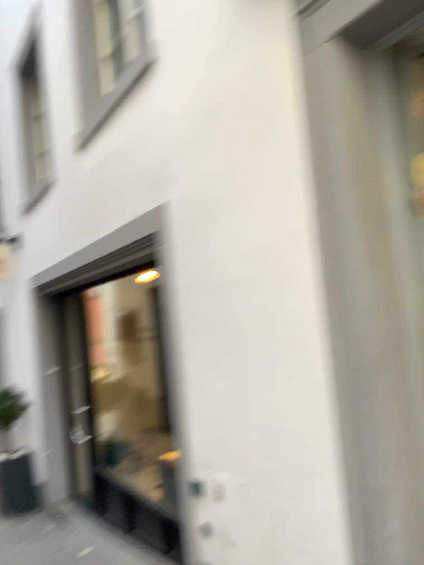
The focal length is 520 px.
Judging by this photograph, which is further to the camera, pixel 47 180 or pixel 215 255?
pixel 47 180

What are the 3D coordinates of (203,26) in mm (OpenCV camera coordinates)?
(-37, -1166, 2354)

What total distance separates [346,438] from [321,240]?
0.69 metres

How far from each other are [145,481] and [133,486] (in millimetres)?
122

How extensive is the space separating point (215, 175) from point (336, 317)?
91 centimetres

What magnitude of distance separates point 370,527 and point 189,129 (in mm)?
1859

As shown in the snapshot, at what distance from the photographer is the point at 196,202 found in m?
2.50

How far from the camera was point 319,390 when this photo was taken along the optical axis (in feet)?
6.19

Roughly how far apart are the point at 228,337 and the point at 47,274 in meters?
2.96

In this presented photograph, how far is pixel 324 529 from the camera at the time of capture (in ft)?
6.19

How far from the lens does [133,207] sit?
3.11 m

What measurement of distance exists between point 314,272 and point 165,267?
1.09 m

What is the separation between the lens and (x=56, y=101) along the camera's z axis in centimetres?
437

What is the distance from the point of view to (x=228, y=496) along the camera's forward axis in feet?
7.94

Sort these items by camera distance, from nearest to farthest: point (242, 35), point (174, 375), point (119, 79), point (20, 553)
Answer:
point (242, 35), point (174, 375), point (119, 79), point (20, 553)

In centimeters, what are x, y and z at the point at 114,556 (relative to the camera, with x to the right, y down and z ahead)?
(-77, 216, 408)

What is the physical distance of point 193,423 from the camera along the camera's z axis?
2.65 metres

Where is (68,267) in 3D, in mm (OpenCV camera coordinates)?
(-1214, -130, 4371)

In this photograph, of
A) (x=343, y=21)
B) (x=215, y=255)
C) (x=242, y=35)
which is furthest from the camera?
(x=215, y=255)

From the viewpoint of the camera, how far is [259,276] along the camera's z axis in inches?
83.8

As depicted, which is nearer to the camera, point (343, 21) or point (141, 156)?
point (343, 21)

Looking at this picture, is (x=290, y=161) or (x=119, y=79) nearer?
(x=290, y=161)

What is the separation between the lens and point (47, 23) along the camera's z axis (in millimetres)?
4355
